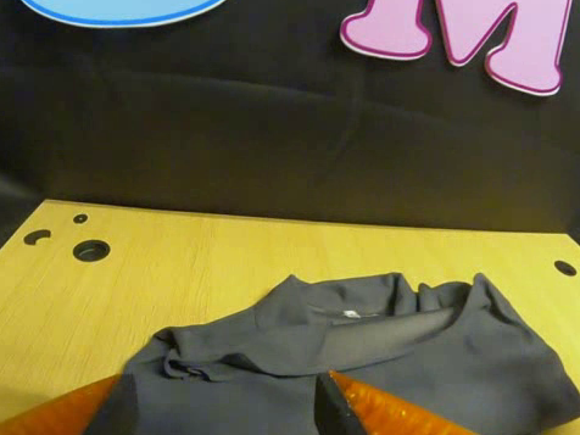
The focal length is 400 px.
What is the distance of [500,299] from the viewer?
0.477 meters

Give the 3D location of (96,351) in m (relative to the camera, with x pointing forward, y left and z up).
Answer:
(0.352, 0.197, -0.164)

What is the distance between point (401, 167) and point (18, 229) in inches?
22.67

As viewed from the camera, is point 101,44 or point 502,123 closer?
point 101,44

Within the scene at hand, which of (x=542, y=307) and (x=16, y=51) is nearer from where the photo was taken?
(x=16, y=51)

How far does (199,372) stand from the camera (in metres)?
0.348

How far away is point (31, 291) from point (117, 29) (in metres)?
0.367

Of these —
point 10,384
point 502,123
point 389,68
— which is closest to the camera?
point 10,384

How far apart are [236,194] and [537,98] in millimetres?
450

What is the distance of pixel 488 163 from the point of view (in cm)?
50.2

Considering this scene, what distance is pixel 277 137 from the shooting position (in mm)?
433

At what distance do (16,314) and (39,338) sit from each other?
5.4cm

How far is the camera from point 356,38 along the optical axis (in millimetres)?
343

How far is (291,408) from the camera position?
0.332 metres

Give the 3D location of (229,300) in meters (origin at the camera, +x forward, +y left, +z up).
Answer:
(0.464, 0.072, -0.116)

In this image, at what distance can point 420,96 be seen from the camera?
16.13 inches

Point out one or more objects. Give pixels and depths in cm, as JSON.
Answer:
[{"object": "wooden counter", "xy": [205, 272], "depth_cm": 50.0}]

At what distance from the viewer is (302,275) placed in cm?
52.6
